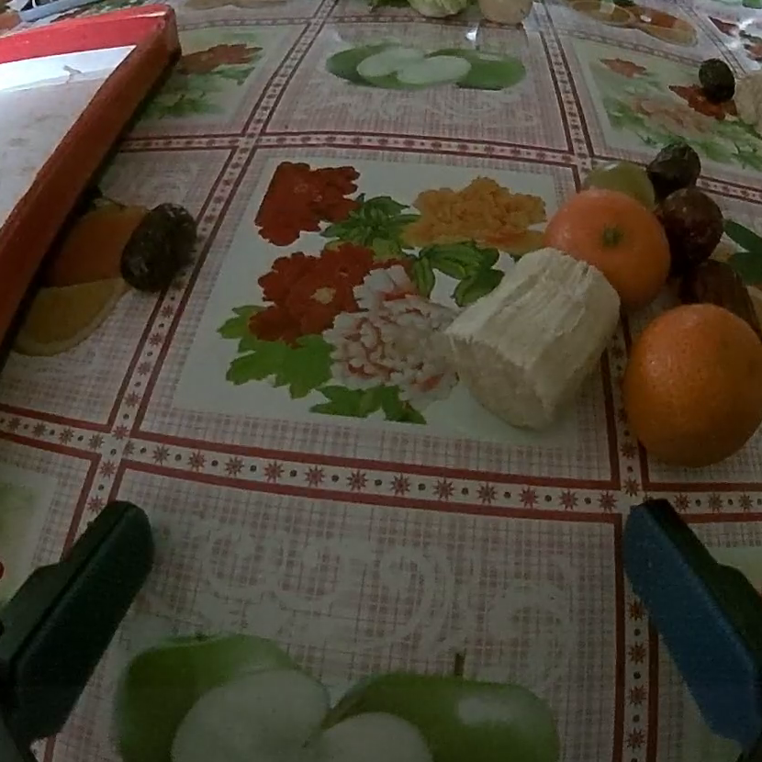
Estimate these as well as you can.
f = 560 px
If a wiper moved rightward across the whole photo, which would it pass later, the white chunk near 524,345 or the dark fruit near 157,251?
the white chunk
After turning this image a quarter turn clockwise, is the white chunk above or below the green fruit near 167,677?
below
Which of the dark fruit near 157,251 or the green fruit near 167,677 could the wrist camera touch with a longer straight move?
the dark fruit
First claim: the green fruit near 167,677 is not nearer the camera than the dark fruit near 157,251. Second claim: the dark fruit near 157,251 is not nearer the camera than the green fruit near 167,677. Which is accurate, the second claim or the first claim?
the second claim
